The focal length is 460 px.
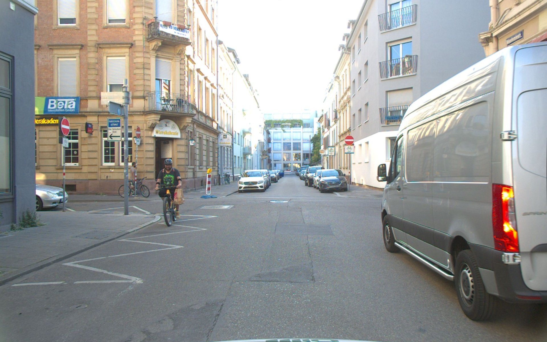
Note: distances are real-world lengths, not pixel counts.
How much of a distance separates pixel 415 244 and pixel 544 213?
452 cm

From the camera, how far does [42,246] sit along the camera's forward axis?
8.76 m

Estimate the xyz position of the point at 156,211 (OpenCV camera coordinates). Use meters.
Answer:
(-4.35, 1.49, 16.52)

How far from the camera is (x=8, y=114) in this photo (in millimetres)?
10716

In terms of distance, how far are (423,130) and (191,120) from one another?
21916 millimetres

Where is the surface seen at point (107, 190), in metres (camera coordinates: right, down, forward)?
(-9.66, 1.18, 26.05)

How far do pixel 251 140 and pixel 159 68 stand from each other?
4797 cm

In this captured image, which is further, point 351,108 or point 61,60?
point 351,108

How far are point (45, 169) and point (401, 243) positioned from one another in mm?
23482

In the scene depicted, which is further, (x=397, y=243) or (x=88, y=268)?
(x=397, y=243)

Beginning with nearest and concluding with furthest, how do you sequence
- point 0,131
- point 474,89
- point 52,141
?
point 474,89 < point 0,131 < point 52,141

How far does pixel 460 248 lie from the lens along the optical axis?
532cm

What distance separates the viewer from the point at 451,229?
214 inches

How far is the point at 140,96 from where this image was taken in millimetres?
25980

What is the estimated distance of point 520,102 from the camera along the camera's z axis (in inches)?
161

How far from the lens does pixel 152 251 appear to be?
27.5 feet

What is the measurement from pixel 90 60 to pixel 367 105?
18384mm

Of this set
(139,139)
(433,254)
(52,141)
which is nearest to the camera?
(433,254)

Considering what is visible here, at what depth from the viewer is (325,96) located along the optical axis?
64.3 m

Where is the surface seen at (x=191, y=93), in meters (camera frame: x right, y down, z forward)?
(-5.63, -4.64, 30.04)

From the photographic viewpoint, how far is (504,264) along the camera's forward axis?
4103 millimetres

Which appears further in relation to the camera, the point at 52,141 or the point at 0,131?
the point at 52,141

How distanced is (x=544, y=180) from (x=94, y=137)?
2550 centimetres
